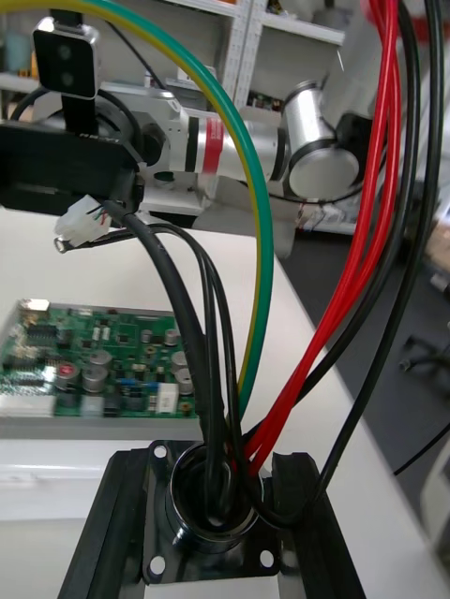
Q: camera to the spot at pixel column 247, row 94 distance pls
Roughly is fine.
A: 103 in.
Q: Is the spot at pixel column 228, row 83 nearer to the camera than the spot at pixel column 18, row 464, or the other way round?
A: The spot at pixel column 18, row 464.
Q: The spot at pixel column 341, row 475 — depth? Roughly is fine.
A: 18 in.
Q: Camera-to-spot at pixel column 325, row 173 range? Roughly is fine.
A: 17 in.
Q: From where the camera is, is the spot at pixel column 75, row 340 the more distant one compared to the spot at pixel column 85, row 454? Yes or no?
A: Yes.
